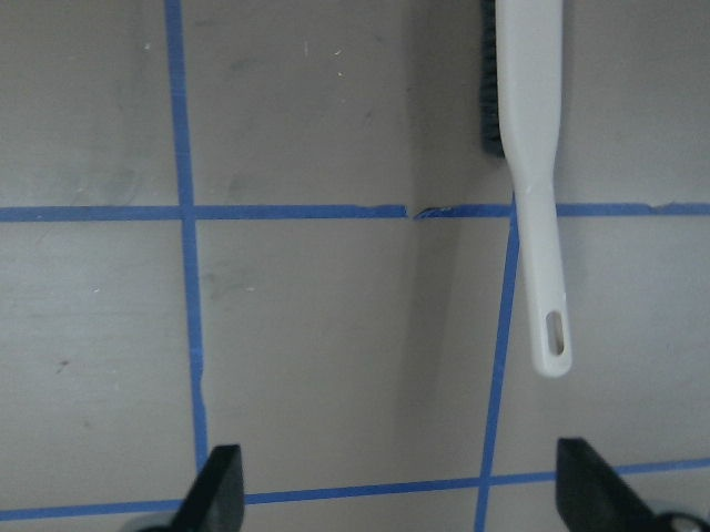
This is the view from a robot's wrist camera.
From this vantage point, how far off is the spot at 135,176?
34.2 cm
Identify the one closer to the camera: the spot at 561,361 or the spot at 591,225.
The spot at 561,361
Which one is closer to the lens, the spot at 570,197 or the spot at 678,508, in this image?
The spot at 570,197
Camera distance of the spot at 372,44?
33.8 cm
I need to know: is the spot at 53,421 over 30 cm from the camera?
Yes
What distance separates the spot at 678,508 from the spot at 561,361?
30.1 cm
